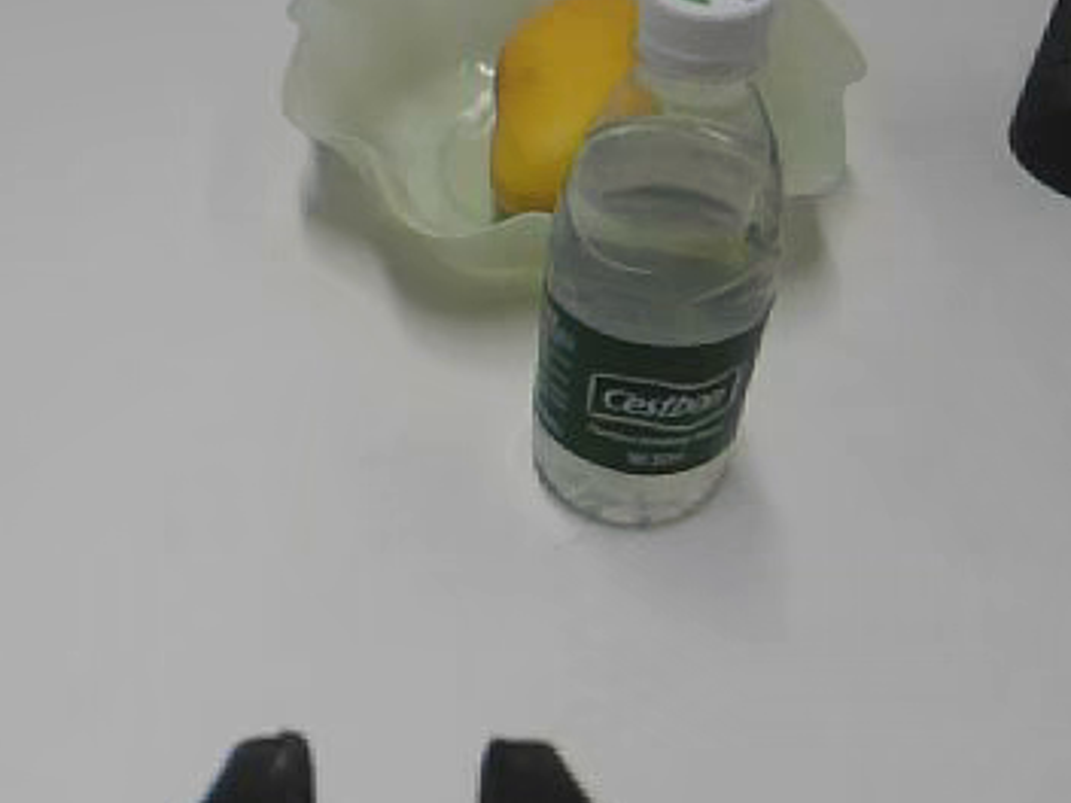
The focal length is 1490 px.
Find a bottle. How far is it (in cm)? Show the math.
Pixel: (667, 217)
Edge pixels: (556, 223), (776, 249)
Size in pixels = sqrt((776 - 556)^2 + (249 - 223)^2) = 222 px
Real size ≈ 5.8 cm
Distance from the camera = focal length * real size / size in pixels = 1490 * 5.8 / 222 = 38.9 cm
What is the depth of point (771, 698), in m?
0.42
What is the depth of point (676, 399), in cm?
42.0
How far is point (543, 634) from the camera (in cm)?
43.4
